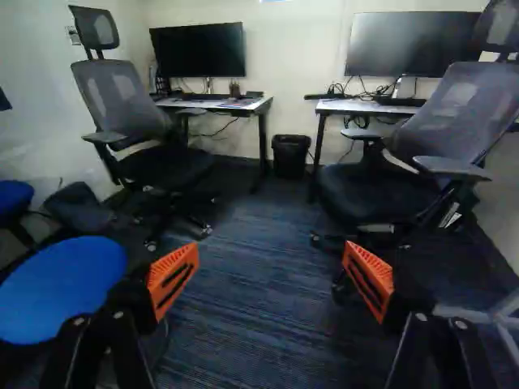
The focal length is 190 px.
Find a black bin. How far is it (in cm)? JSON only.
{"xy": [290, 147], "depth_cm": 178.2}
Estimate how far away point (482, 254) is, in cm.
120.8
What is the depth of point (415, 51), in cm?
126.5
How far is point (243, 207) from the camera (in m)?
1.647
